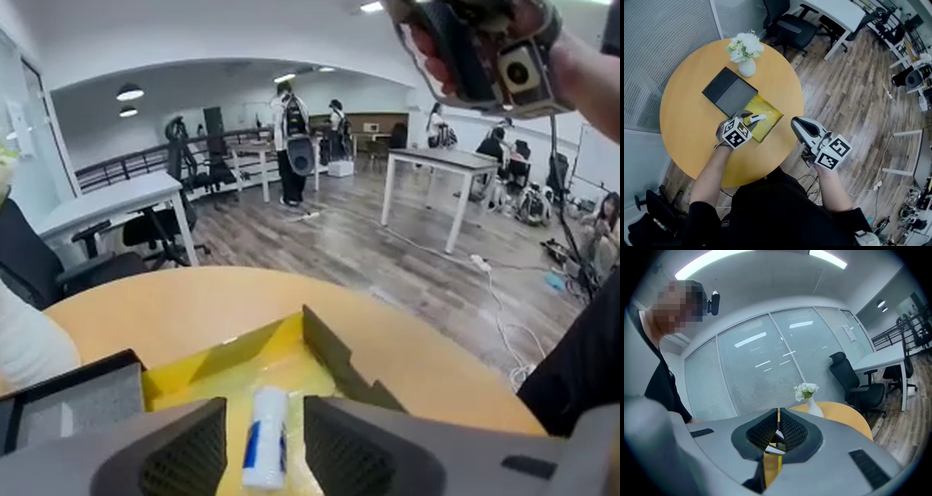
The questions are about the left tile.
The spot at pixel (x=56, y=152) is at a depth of 6 feet.
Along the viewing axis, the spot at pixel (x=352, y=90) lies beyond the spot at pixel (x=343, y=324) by 18 feet.
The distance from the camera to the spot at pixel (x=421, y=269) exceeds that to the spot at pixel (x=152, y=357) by 5 feet.
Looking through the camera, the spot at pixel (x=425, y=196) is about 12 feet away.
